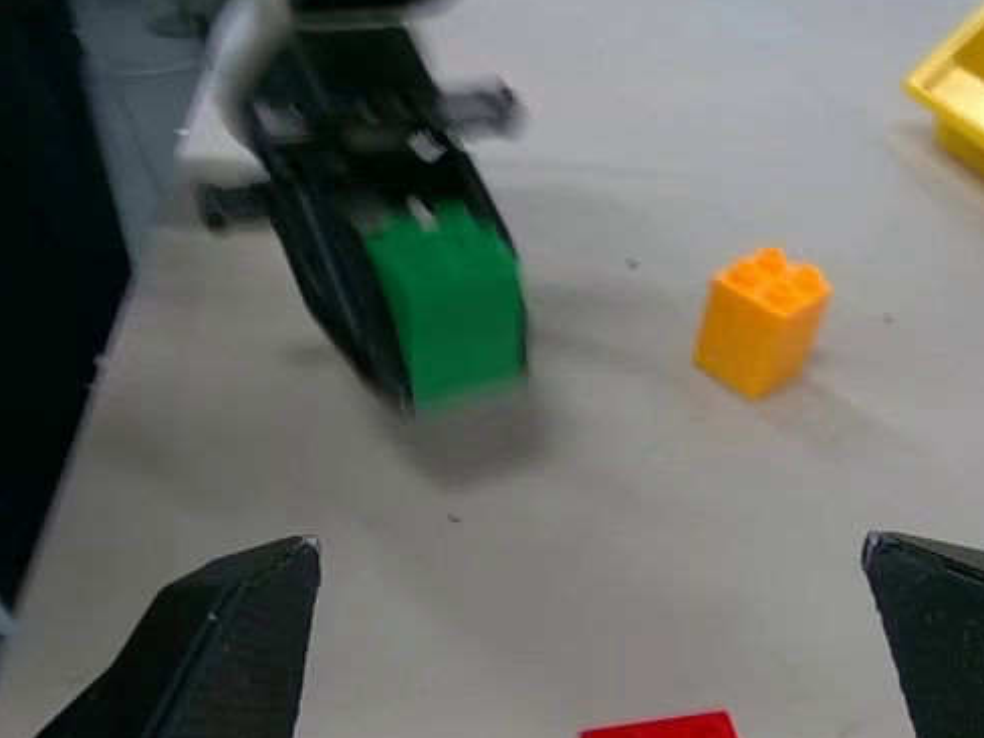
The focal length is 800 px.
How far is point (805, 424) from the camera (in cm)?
27.6
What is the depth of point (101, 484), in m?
0.23
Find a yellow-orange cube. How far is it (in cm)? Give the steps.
Position in the image: (763, 313)
Endpoints: (728, 385), (788, 259)
Apparent size = √((788 − 728)² + (385 − 259)²) = 140 px
Actual size ≈ 4.7 cm
Depth = focal length × actual size / apparent size = 800 × 4.7 / 140 = 26.9 cm
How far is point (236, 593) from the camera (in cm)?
7.5
